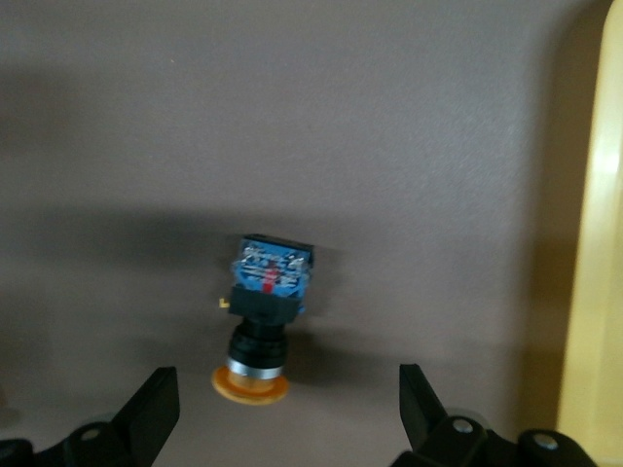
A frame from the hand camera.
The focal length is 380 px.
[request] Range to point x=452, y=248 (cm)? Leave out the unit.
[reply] 19.4
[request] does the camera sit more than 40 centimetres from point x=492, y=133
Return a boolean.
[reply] False
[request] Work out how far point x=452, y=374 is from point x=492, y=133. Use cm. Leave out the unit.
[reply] 12.7
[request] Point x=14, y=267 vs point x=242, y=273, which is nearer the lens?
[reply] point x=242, y=273
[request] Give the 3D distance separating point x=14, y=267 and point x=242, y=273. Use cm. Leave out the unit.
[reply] 14.8
